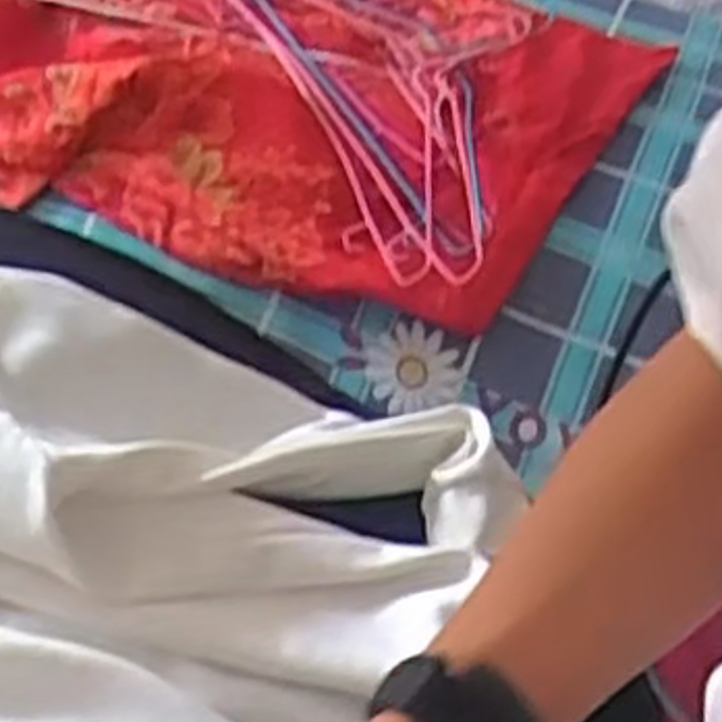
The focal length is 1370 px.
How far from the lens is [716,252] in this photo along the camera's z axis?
442 mm

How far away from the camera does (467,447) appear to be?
94.8cm

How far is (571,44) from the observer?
4.228 ft

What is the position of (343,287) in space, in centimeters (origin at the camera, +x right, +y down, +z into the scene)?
(-1.4, -5.7, 107.4)

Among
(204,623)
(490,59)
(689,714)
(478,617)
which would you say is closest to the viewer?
(478,617)

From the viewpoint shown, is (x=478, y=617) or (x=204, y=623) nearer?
(x=478, y=617)

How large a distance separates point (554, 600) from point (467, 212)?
714 millimetres

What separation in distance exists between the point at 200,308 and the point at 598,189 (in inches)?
13.86

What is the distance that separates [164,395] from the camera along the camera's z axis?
2.999 feet

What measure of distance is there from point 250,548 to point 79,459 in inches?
4.76

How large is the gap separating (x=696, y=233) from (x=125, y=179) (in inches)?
27.69

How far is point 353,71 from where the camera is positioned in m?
1.214

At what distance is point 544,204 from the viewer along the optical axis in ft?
3.755

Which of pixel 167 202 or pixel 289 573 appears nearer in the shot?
pixel 289 573

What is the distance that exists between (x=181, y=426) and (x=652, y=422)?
0.484 meters

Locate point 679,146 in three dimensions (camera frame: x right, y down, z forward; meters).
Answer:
(0.278, -0.186, 1.245)

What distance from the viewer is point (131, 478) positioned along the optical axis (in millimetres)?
838

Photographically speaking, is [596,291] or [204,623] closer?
[204,623]

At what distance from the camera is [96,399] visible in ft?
2.885

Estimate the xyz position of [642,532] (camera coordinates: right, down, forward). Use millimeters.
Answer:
(92, 57, 455)

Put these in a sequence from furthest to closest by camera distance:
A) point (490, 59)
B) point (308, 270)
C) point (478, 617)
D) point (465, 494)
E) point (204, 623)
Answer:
point (490, 59) → point (308, 270) → point (465, 494) → point (204, 623) → point (478, 617)

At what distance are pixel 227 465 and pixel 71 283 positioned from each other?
181 mm

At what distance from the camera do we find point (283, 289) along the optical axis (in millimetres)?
1084
